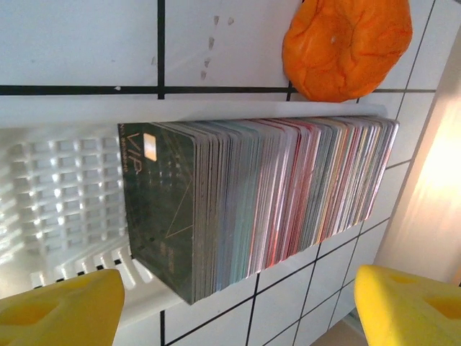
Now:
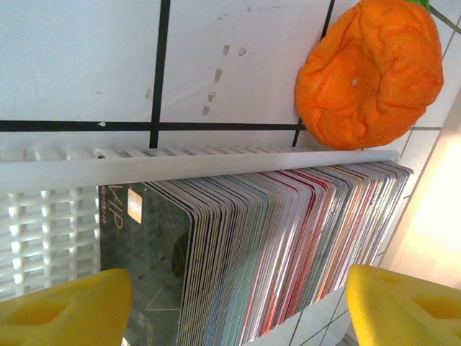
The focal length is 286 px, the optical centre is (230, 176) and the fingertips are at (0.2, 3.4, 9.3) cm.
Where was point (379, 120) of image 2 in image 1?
[355, 70]
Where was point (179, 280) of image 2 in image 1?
[190, 200]
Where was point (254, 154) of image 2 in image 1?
[247, 101]
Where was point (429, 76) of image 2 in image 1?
[396, 25]
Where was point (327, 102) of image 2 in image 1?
[310, 61]
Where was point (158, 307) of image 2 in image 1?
[175, 230]
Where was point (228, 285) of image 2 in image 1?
[232, 210]
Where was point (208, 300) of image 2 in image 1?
[216, 223]
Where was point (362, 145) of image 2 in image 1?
[344, 97]
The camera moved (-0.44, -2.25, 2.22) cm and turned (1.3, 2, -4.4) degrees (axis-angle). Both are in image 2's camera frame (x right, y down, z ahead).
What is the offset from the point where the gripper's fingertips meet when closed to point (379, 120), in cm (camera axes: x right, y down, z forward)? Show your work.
Same point in image 1: (355, 70)
Lens distortion: small
Corrected for the turn = (355, 70) rotated by (-1.3, -2, 4.4) degrees = (350, 88)
Disparity in y = 88 - 120 = -32 px
Pixels from centre = 88 - 176 = -88 px
Depth = (focal length × move down - pixels from centre × move ahead) / disparity = (286 × (-2.25) - (-88) × 2.22) / (-32) = (-643.5 - (-195.36)) / (-32) = -448.14 / (-32) = 14.0 cm
Right of the camera = (x - centre x) × depth / focal length = (379 - 230) × 14.0 / 286 = 7.3 cm
Down from the camera = (y - centre y) × depth / focal length = (120 - 176) × 14.0 / 286 = -2.7 cm
From the fingertips = (right, down, depth) - fingertips = (7.3, -2.7, 14.0) - (0.2, 3.4, 9.3) = (7.1, -6.1, 4.7) cm
If I closed now, would that point be between the fingertips? no
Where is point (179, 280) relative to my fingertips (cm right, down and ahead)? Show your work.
Same point in image 1: (190, 200)
Lens distortion: small
Corrected for the turn = (190, 200) rotated by (-1.3, -2, 4.4) degrees = (178, 203)
Disparity in y = 203 - 280 = -77 px
Pixels from centre = 203 - 176 = 27 px
Depth = (focal length × move down - pixels from centre × move ahead) / disparity = (286 × (-2.25) - 27 × 2.22) / (-77) = (-643.5 - 59.94) / (-77) = -703.44 / (-77) = 9.1 cm
Right of the camera = (x - centre x) × depth / focal length = (179 - 230) × 9.1 / 286 = -1.6 cm
Down from the camera = (y - centre y) × depth / focal length = (280 - 176) × 9.1 / 286 = 3.3 cm
From the fingertips = (right, down, depth) - fingertips = (-1.6, 3.3, 9.1) - (0.2, 3.4, 9.3) = (-1.8, -0.1, -0.2) cm
If I closed now, would that point be between the fingertips? yes
